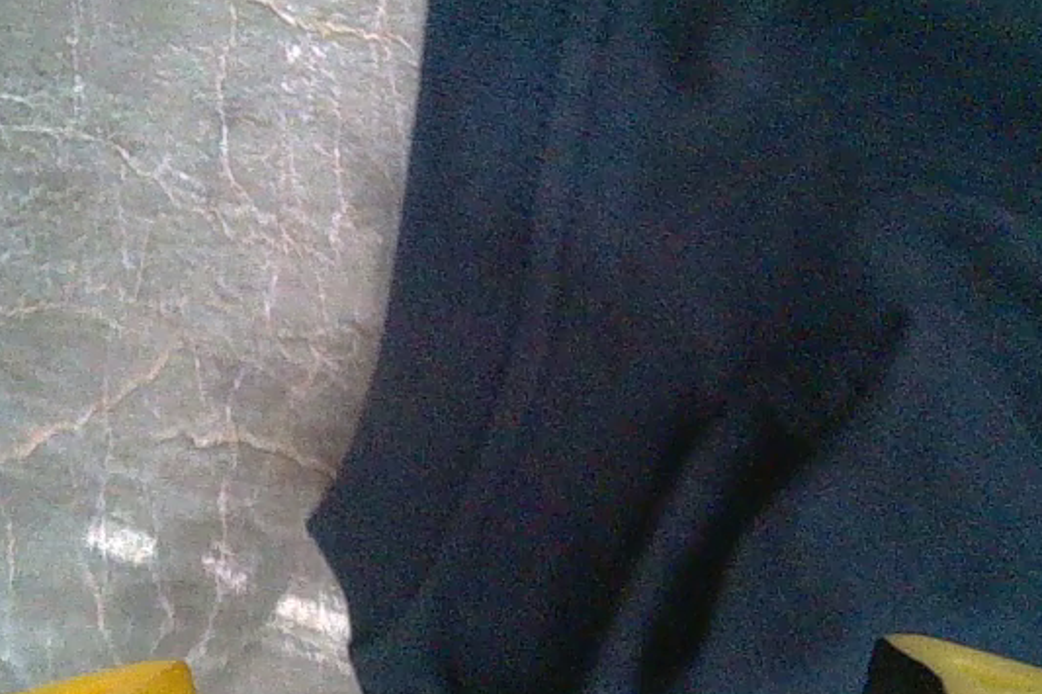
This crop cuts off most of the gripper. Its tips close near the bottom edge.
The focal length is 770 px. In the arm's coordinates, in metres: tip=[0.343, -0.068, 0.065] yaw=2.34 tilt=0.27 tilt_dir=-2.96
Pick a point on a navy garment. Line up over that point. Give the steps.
Navy garment: pixel (765, 376)
Going straight down, the gripper lands at: (489, 525)
Gap right in the image ≈ 0.049 m
Gap up in the image ≈ 0.026 m
Image right, in the arm's axes = (cos(yaw), sin(yaw)) = (cos(2.34), sin(2.34)) = (-0.696, 0.718)
Image up, in the arm's axes = (-sin(yaw), cos(yaw)) = (-0.718, -0.696)
Move = gap right × image right + gap up × image up = 0.049 × (-0.696, 0.718) + 0.026 × (-0.718, -0.696) = (-0.053, 0.017) m
New position = tip + move = (0.343, -0.068) + (-0.053, 0.017) = (0.290, -0.051) m
Length of the move = √((-0.053)² + 0.017²) = 0.056 m
Lined up before the move (within 0.02 m)? 0.056 ≥ 0.02, so no
